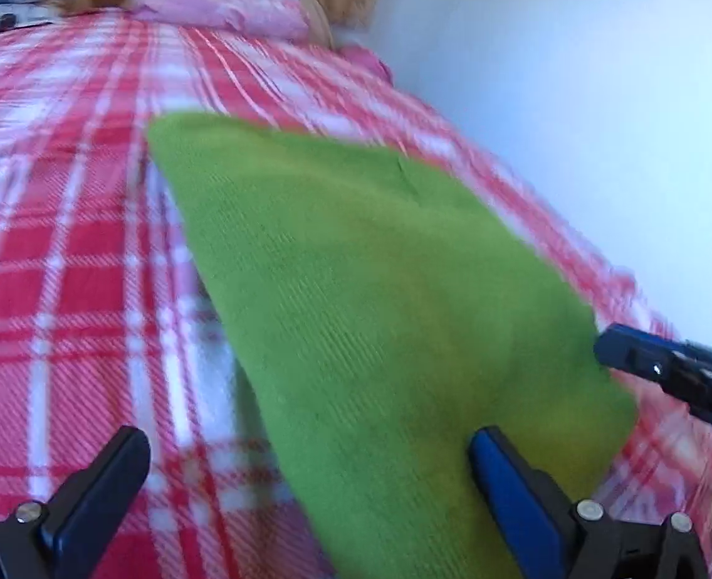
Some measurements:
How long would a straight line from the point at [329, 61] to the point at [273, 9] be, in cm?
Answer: Best guess: 33.0 cm.
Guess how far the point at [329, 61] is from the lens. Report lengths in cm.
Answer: Estimated at 88.4 cm.
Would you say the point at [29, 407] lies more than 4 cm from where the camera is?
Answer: yes
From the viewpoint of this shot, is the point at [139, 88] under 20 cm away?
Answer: no
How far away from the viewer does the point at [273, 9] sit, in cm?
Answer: I'd estimate 94.3 cm.
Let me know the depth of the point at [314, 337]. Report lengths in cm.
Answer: Roughly 11.4 cm.
